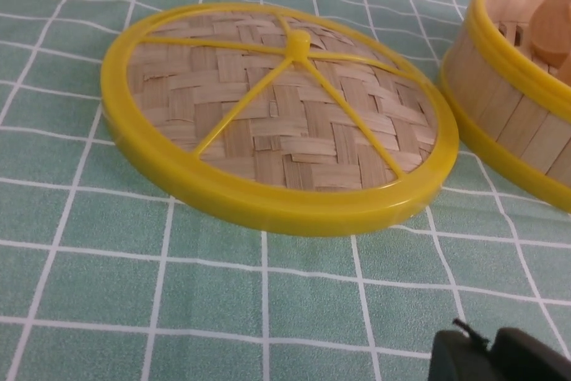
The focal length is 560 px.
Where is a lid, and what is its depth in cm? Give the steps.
Location: (278, 118)
Opposite edges: (101, 71), (450, 169)
Span in pixels = sqrt((450 - 101)**2 + (169 - 71)**2) = 362 px
Physical span ~ 21.3 cm
Distance from the camera = focal length * physical span / span in pixels = 560 * 21.3 / 362 = 33.0 cm
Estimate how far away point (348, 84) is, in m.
0.341
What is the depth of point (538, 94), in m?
0.328
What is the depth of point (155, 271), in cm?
25.7
